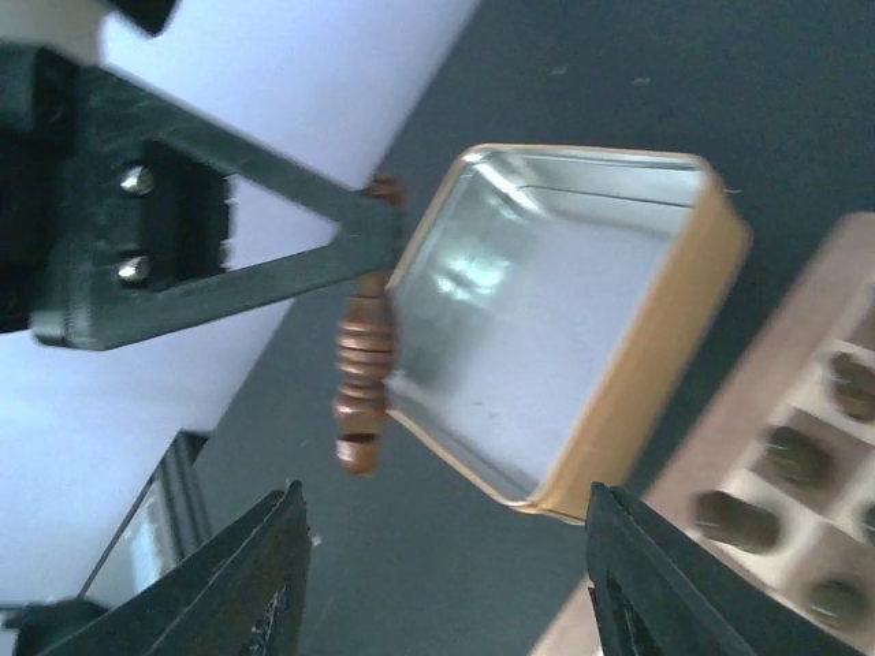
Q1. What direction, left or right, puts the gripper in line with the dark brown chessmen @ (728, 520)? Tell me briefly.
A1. I'm going with right.

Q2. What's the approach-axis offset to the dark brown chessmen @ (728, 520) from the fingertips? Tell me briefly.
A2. It's 2.0 inches.

